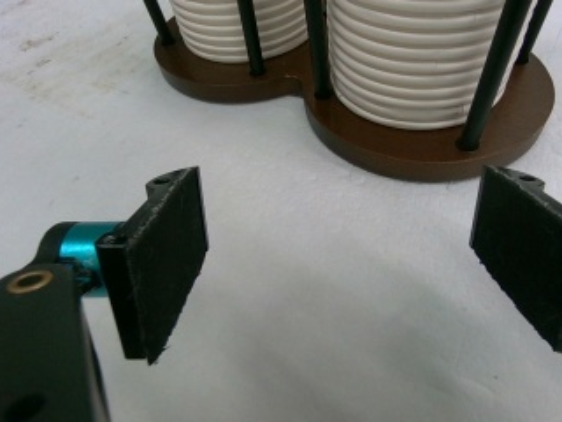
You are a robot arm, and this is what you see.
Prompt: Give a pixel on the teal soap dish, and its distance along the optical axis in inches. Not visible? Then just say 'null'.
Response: null

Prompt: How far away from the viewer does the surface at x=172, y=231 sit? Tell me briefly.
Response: The camera is 3.6 inches from the surface at x=172, y=231.

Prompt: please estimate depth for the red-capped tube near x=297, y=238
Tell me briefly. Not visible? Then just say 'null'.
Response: null

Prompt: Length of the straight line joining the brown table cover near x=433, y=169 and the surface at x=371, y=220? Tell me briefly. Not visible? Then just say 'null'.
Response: null

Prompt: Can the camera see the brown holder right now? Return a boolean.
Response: true

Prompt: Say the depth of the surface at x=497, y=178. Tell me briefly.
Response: The surface at x=497, y=178 sits about 3.7 inches away.

